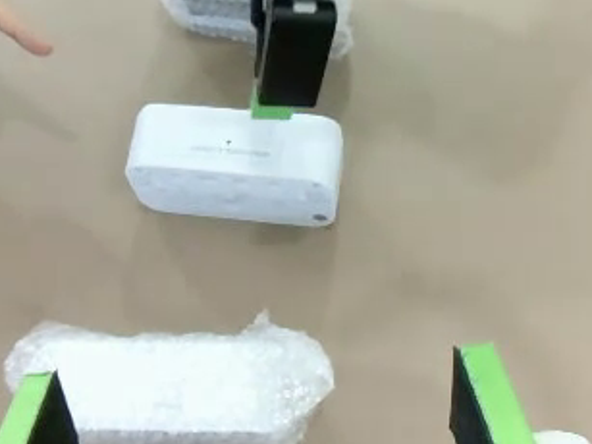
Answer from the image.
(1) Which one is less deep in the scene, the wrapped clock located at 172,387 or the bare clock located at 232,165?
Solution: wrapped clock
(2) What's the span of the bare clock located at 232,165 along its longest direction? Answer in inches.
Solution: 5.2
